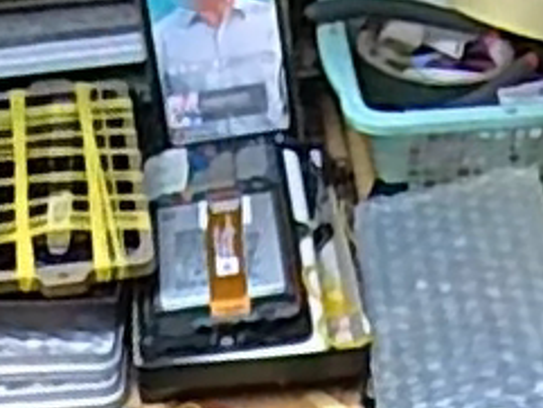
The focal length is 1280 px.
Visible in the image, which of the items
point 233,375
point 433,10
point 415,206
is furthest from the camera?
point 433,10

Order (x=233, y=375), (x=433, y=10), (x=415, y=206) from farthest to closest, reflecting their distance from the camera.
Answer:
(x=433, y=10), (x=415, y=206), (x=233, y=375)

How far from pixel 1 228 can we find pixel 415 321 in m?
0.19

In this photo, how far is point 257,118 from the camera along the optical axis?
667 millimetres

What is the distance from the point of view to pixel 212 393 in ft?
1.84

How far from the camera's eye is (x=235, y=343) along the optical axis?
1.757ft

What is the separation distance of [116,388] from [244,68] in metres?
0.19

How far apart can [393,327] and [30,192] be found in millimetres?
176

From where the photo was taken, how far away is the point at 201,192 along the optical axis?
2.041 ft

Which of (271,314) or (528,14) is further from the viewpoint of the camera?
(528,14)

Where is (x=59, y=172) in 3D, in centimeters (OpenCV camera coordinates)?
(-9.9, -1.5, 60.0)

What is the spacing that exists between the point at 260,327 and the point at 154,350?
0.04 metres

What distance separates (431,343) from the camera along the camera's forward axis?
1.749 feet

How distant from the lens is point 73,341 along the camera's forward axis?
54.5cm

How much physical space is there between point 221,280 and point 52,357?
8.1cm

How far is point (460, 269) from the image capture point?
22.23 inches

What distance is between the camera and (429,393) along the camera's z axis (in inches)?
20.11

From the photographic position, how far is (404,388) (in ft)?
1.69

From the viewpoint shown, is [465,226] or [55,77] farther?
[55,77]

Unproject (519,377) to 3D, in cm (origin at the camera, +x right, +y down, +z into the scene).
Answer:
(9.7, 6.8, 50.3)

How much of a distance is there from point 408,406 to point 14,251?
18.1 cm

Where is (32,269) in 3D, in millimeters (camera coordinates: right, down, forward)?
(-101, 28, 540)

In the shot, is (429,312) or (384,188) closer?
(429,312)
